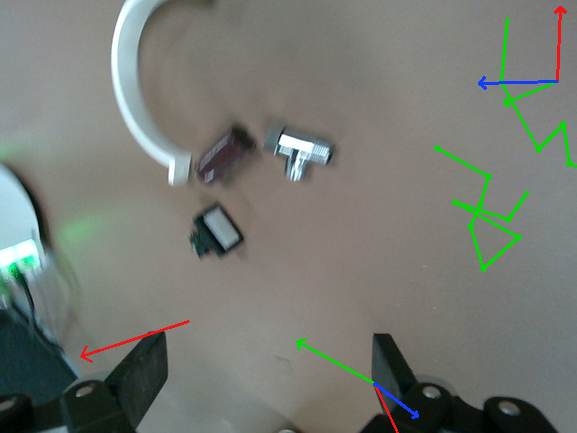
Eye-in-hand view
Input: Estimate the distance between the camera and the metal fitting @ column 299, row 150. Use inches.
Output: 11.6
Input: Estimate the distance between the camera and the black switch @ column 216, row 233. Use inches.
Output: 14.0
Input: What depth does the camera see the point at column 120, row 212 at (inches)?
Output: 17.8
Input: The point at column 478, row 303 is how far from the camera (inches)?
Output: 11.6
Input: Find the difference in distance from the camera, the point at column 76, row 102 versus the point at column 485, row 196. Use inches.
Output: 5.9
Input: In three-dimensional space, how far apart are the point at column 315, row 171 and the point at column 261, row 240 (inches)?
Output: 4.0
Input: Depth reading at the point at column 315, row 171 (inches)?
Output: 12.4
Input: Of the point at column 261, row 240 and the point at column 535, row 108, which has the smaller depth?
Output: point at column 535, row 108
